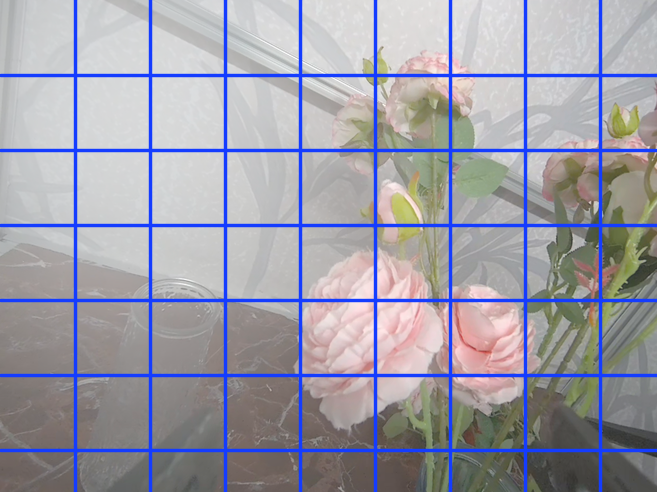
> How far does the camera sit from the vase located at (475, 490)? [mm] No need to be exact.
approx. 267 millimeters
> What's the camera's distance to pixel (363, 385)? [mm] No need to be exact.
approx. 148 millimeters
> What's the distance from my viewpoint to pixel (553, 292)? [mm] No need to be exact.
approx. 282 millimeters
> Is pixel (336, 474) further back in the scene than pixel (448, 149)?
yes
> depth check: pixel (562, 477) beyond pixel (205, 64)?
no
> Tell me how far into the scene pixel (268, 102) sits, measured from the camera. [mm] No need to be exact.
approx. 558 millimeters
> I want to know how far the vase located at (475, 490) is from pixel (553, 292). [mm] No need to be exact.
approx. 159 millimeters
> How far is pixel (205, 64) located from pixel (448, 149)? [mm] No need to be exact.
approx. 410 millimeters
